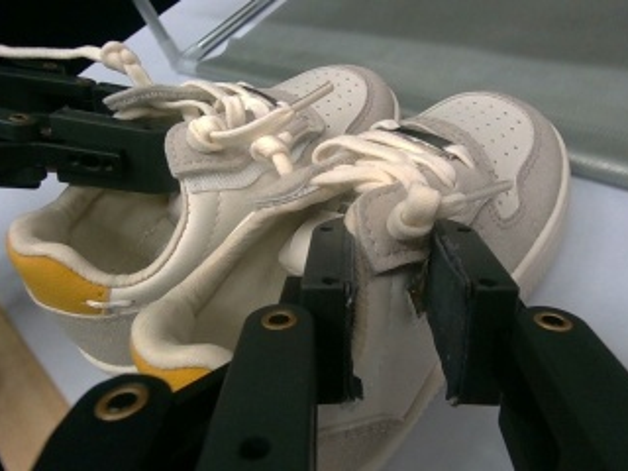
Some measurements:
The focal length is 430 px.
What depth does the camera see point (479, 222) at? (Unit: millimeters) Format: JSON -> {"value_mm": 111}
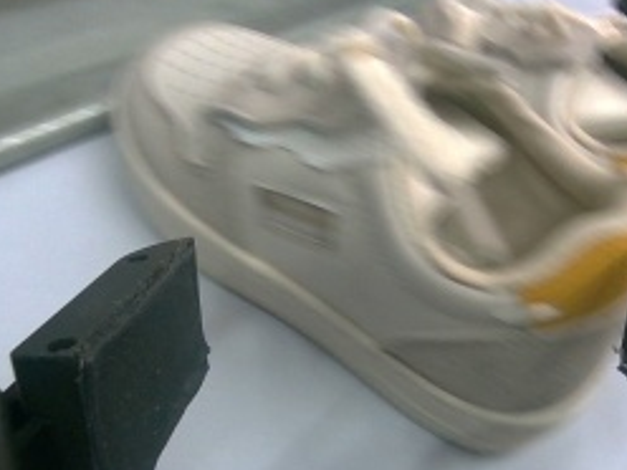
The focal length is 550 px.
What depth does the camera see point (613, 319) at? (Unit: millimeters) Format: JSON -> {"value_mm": 100}
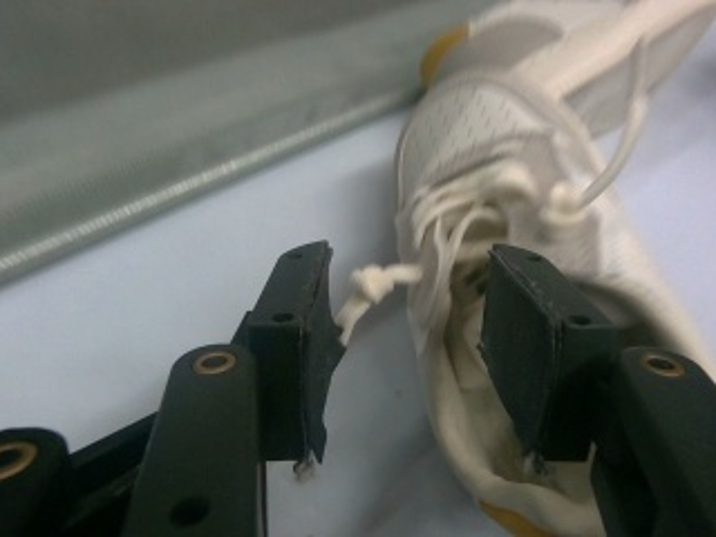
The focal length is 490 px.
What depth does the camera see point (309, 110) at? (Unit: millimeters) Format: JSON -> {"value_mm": 234}
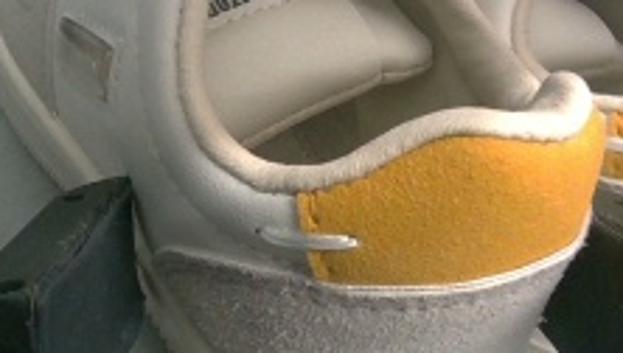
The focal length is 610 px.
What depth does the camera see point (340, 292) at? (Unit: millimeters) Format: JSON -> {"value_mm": 72}
